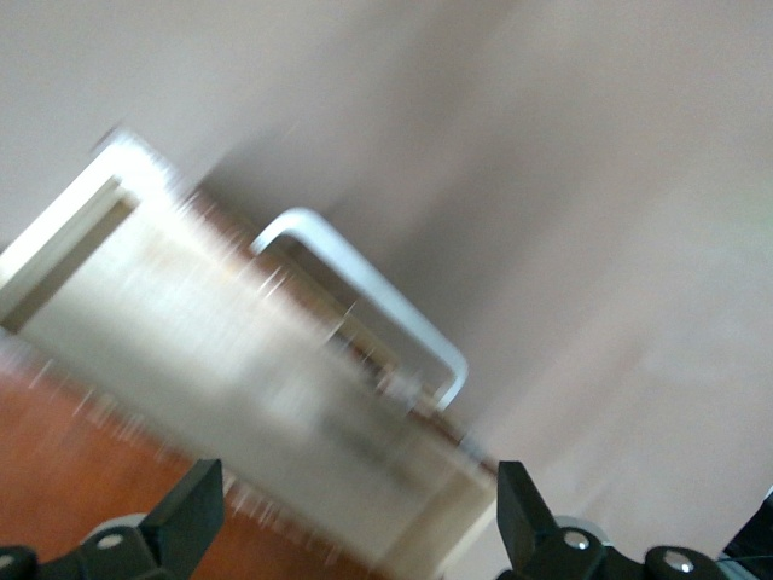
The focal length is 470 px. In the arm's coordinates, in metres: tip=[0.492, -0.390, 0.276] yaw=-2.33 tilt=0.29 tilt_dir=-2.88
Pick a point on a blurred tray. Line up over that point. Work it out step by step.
Blurred tray: pixel (242, 363)
Where the gripper would land: (318, 343)
Offset right in the image ≈ -0.047 m
Offset up in the image ≈ -0.006 m
Image right, in the arm's axes = (cos(yaw), sin(yaw)) = (cos(-2.33), sin(-2.33)) = (-0.688, -0.725)
Image up, in the arm's axes = (-sin(yaw), cos(yaw)) = (0.725, -0.688)
Move = offset right × image right + offset up × image up = -0.047 × (-0.688, -0.725) + (-0.006) × (0.725, -0.688) = (0.028, 0.038) m
New position = tip + move = (0.492, -0.390) + (0.028, 0.038) = (0.520, -0.352) m
Distance to move = √(0.028² + 0.038²) = 0.047 m
Already lined up (within 0.02 m)? 0.047 ≥ 0.02, so no
